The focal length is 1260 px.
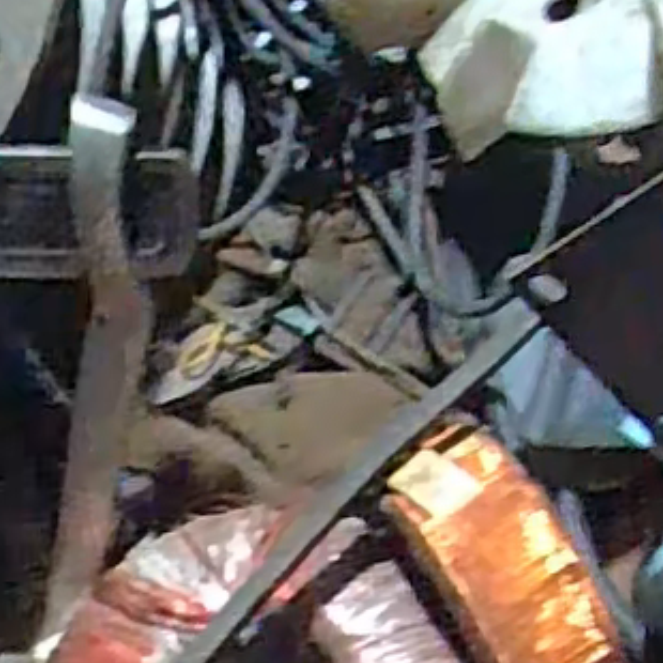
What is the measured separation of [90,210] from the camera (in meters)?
0.522

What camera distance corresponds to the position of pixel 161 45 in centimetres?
63.6

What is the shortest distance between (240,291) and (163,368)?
0.205ft

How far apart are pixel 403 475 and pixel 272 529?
72mm

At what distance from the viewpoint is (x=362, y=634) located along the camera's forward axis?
0.547m

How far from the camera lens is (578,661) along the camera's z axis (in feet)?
1.714

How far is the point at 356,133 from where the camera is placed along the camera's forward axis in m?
0.706

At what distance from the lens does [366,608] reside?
55.1 cm

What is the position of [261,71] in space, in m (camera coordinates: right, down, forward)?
(-0.038, -0.145, 0.703)

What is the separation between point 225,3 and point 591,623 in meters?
0.376

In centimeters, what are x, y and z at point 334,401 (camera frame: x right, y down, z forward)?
(0.2, 3.6, 65.7)

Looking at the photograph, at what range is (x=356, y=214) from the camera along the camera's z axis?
704mm

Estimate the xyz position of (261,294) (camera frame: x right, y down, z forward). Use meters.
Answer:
(-0.038, -0.021, 0.703)

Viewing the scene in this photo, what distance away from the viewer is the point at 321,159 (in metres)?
0.711

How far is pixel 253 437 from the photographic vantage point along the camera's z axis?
65.7 cm

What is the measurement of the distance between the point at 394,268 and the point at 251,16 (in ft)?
0.520
